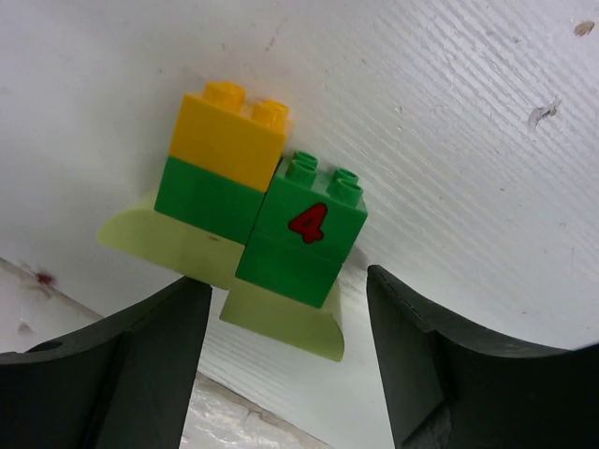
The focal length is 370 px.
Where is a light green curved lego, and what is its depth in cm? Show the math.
Location: (146, 234)
Opposite edges: (112, 218), (341, 331)
Apparent size = sqrt((341 - 112)^2 + (331 - 218)^2) = 255 px
Actual size ≈ 8.6 cm
Depth = focal length * actual size / apparent size = 370 * 8.6 / 255 = 12.5 cm
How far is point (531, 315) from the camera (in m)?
0.160
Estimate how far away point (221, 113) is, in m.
0.105
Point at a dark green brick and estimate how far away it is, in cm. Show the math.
Location: (275, 266)
Opposite edges: (244, 253), (331, 286)
Apparent size = sqrt((331 - 244)^2 + (286 - 253)^2) = 93 px
Actual size ≈ 3.1 cm
Depth = focal length * actual size / apparent size = 370 * 3.1 / 93 = 12.3 cm
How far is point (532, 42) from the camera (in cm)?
12.1
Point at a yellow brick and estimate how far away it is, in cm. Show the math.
Location: (231, 137)
Opposite edges: (180, 110), (281, 151)
Apparent size = sqrt((281 - 180)^2 + (151 - 110)^2) = 109 px
Actual size ≈ 3.1 cm
Depth = focal length * actual size / apparent size = 370 * 3.1 / 109 = 10.5 cm
